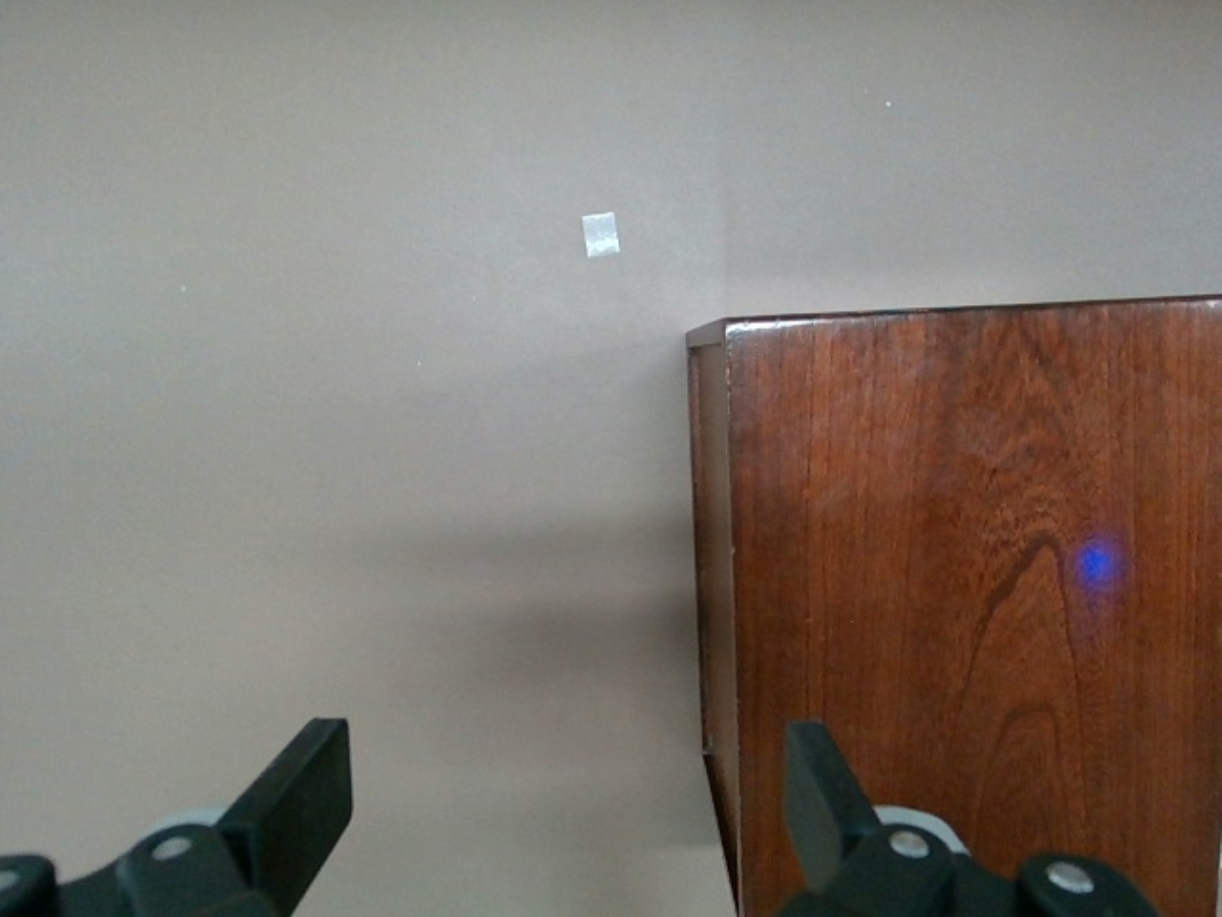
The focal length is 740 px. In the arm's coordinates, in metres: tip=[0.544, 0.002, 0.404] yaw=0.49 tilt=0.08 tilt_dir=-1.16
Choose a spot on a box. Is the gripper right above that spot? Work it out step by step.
Box: at (974, 574)
Going straight down, the gripper lands at: (606, 460)
Offset right in the picture ≈ 0.187 m
Offset up in the picture ≈ -0.030 m
Picture right, in the arm's axes = (cos(yaw), sin(yaw)) = (cos(0.49), sin(0.49)) = (0.882, 0.471)
Picture up, in the arm's axes = (-sin(yaw), cos(yaw)) = (-0.471, 0.882)
Move = offset right × picture right + offset up × picture up = 0.187 × (0.882, 0.471) + (-0.030) × (-0.471, 0.882) = (0.179, 0.062) m
Goal = tip + move = (0.544, 0.002) + (0.179, 0.062) = (0.723, 0.064) m
Length of the move = √(0.179² + 0.062²) = 0.189 m
Lined up (within 0.02 m)? 0.189 ≥ 0.02, so no
